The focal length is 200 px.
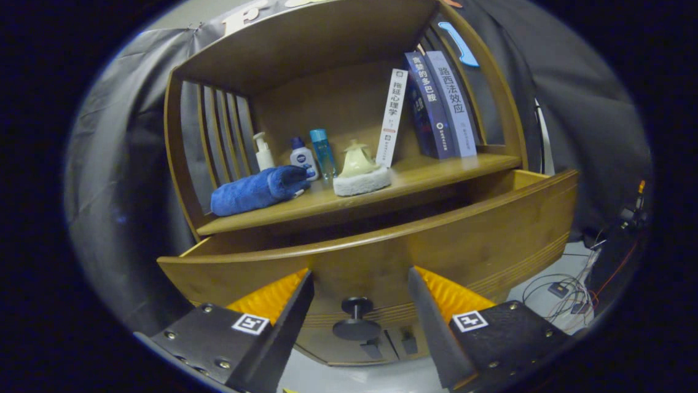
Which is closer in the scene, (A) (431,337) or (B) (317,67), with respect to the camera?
(A) (431,337)

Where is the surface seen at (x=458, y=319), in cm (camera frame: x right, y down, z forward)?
(4.6, 6.2, 6.2)

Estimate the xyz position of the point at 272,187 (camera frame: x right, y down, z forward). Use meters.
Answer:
(-0.120, -0.016, 0.300)

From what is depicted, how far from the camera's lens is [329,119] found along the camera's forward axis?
548mm

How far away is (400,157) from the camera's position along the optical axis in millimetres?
530

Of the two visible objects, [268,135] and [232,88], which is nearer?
[232,88]

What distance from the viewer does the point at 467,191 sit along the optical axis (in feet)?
1.166

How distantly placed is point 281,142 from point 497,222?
1.944 feet

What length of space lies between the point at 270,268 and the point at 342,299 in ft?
0.224

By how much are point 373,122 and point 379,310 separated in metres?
0.534

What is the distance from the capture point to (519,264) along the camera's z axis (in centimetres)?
13.6

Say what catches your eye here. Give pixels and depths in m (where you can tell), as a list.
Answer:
- slim clear blue bottle [322,151]
- thin white book [392,117]: 0.372 m
- pale scrubber [360,173]: 0.241 m
- wooden cabinet [334,47]: 0.367 m
- white pump bottle [263,151]: 0.496 m
- dark round knob [357,320]

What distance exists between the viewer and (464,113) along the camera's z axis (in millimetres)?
287

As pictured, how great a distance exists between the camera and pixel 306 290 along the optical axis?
0.125 m

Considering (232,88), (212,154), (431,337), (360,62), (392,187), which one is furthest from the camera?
(360,62)

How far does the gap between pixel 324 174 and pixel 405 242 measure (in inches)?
16.12

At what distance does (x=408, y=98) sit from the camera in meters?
0.430

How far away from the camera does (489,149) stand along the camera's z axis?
0.279 metres
